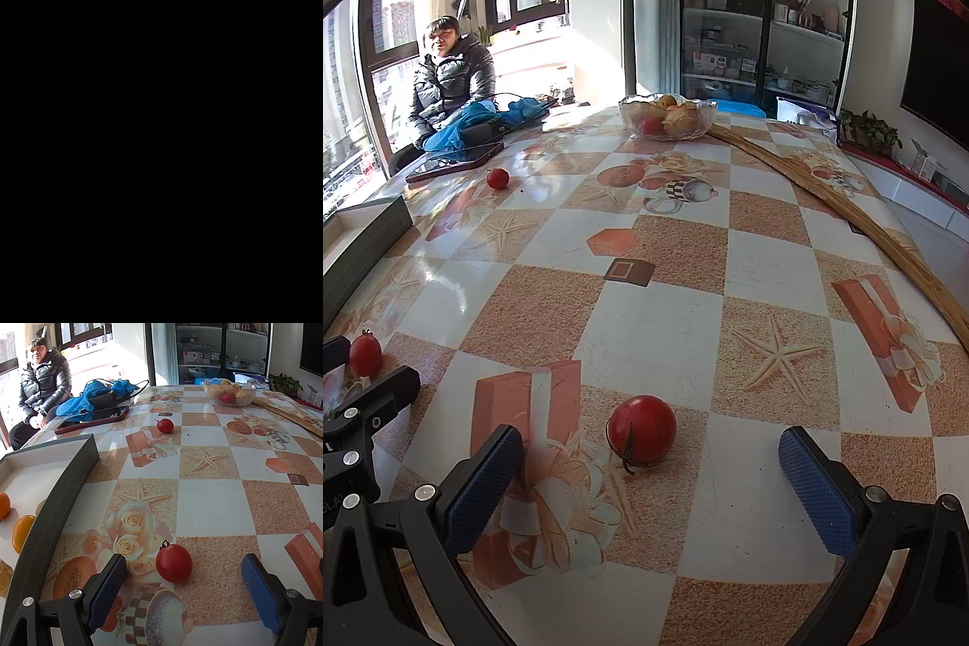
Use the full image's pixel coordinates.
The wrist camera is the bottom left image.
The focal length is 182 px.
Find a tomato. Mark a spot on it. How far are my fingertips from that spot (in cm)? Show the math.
Where the fingertips would meet: pixel (183, 557), depth ≈ 13.1 cm
Tomato: pixel (174, 562), depth ≈ 10.2 cm
Ahead = object depth - fingertip depth = 10.2 - 13.1 = -2.9 cm
Right of the fingertips ≈ -0.5 cm
Down from the fingertips ≈ -0.4 cm
Total distance = √(ahead² + right² + down²) = √((-2.9)² + (-0.5)² + (-0.4)²) = 3.0 cm
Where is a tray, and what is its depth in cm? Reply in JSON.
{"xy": [70, 497], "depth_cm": 15.1}
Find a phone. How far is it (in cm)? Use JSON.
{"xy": [94, 419], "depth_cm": 29.4}
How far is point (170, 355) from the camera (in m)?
1.097
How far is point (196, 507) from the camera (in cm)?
15.3
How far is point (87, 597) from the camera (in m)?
0.068
